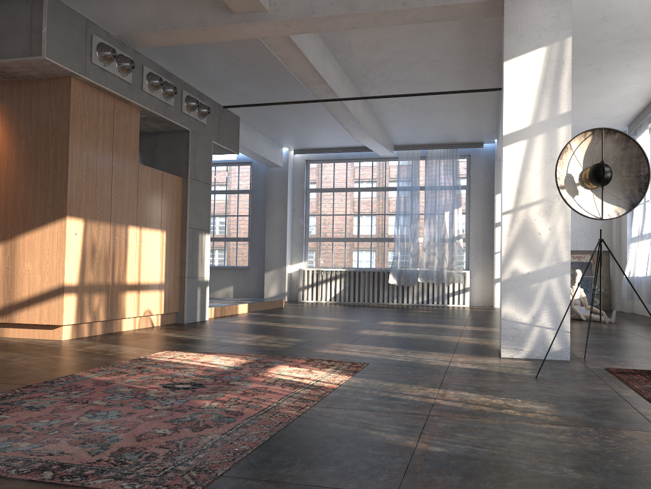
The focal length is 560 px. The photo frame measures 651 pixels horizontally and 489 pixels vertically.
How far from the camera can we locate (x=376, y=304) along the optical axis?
1404 centimetres

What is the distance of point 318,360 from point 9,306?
3534 mm

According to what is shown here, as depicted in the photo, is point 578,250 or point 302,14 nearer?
point 302,14

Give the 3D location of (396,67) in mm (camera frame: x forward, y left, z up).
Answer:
(8817, -732, 2956)

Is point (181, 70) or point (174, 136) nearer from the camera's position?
point (174, 136)

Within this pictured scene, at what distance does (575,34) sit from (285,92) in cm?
489

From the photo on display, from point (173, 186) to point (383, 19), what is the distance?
365 centimetres

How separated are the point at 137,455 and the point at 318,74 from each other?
655 centimetres

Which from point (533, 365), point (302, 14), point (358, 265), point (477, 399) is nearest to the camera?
point (477, 399)

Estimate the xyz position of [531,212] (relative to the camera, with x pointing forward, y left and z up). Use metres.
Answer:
(5.06, -1.64, 0.39)

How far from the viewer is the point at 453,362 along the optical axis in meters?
4.72

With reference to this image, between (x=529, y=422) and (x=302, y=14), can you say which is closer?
(x=529, y=422)

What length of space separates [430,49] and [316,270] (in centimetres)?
752

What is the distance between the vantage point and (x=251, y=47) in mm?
8116

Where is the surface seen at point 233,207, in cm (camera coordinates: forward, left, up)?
(1539, 317, 135)

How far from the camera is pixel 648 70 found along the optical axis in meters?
8.77

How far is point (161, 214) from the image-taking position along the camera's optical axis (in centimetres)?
741

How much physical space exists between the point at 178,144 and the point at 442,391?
5881 millimetres

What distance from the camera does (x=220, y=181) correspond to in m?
15.5

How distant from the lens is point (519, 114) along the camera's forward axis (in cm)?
512

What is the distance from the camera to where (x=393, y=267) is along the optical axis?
1367cm

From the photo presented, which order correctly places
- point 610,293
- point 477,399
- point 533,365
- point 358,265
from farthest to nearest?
point 358,265, point 610,293, point 533,365, point 477,399

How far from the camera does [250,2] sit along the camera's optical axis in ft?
18.8
